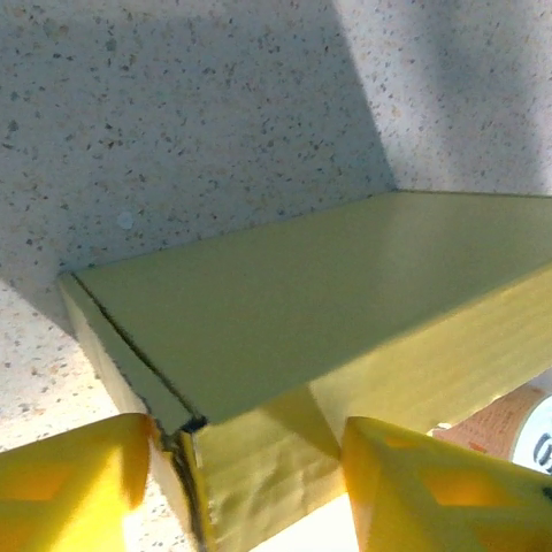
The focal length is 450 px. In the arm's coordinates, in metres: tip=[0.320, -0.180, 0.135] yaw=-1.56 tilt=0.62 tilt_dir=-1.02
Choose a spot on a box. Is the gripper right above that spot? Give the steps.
Box: at (398, 307)
Spot straight below the gripper: (245, 439)
Gap right in the picture ≈ 0.043 m
Gap up in the picture ≈ 0.023 m
Picture right, in the arm's axes = (cos(yaw), sin(yaw)) = (cos(-1.56), sin(-1.56)) = (0.011, -1.000)
Picture up, in the arm's axes = (-sin(yaw), cos(yaw)) = (1.000, 0.011)
Move = gap right × picture right + gap up × picture up = 0.043 × (0.011, -1.000) + 0.023 × (1.000, 0.011) = (0.023, -0.043) m
Goal = tip + move = (0.320, -0.180) + (0.023, -0.043) = (0.343, -0.223) m
Distance to move = √(0.023² + (-0.043)²) = 0.049 m
Lined up (within 0.02 m)? 0.049 ≥ 0.02, so no
